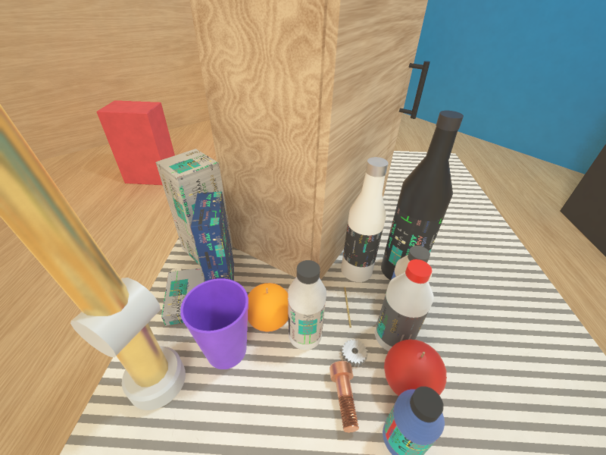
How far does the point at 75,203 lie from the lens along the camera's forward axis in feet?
5.800

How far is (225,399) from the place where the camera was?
41.1cm

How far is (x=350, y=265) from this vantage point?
55.5 cm

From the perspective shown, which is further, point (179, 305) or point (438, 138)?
point (179, 305)

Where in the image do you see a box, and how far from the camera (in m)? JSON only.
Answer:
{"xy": [212, 236], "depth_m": 0.442}

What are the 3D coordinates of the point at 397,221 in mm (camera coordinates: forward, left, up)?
(511, -157, 11)

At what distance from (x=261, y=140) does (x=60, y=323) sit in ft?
4.045

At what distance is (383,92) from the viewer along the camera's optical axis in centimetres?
50.6

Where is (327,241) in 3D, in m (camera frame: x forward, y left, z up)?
(0.526, -0.042, -0.024)

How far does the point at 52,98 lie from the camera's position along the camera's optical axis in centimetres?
203.5

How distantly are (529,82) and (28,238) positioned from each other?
9.506 feet

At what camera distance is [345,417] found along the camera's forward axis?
1.241ft

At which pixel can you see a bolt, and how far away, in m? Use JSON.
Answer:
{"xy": [345, 394], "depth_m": 0.395}

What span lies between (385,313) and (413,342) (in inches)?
2.02

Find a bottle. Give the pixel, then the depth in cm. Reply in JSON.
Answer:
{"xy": [365, 224], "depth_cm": 48.8}

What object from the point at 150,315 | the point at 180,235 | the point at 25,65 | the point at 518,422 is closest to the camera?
the point at 150,315

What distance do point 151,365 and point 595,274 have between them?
1.879 m

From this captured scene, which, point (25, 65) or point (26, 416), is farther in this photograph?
point (25, 65)

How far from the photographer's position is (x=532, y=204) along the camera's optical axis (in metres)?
1.872

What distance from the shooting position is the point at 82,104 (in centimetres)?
215.1
